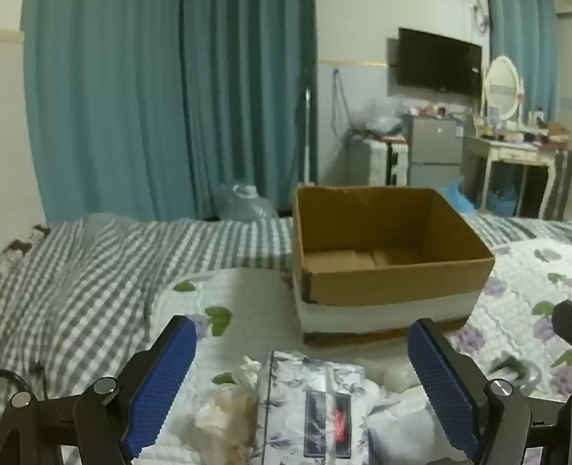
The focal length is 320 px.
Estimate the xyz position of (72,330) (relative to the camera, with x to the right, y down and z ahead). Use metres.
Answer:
(-0.231, 0.103, 0.278)

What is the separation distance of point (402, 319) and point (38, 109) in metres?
0.952

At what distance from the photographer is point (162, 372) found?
0.281 ft

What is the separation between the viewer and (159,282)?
1.357ft

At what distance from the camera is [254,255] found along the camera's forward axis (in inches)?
19.31

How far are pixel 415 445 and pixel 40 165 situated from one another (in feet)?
2.916

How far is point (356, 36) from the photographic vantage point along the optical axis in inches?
73.85

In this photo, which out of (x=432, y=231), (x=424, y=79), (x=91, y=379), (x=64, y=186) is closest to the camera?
(x=91, y=379)

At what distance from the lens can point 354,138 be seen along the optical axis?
6.667 feet

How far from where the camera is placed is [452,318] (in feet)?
1.117

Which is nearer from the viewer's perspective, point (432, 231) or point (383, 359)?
point (383, 359)

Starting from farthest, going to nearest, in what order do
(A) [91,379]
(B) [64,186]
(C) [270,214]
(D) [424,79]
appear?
(D) [424,79]
(C) [270,214]
(B) [64,186]
(A) [91,379]

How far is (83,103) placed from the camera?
2.785 ft

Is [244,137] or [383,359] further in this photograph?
[244,137]

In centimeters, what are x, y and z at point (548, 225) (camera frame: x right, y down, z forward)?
(63.9, -2.1, 59.1)

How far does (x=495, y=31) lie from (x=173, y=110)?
249.6cm

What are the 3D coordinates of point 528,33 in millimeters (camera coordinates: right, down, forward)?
(1998, -1683, 1701)

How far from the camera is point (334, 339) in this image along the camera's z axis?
1.116 ft

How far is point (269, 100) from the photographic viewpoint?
2.083 meters

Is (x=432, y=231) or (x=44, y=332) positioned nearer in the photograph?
(x=44, y=332)

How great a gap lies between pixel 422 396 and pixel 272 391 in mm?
181

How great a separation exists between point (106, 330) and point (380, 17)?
7.755 ft

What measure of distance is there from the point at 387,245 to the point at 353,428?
1.117 feet
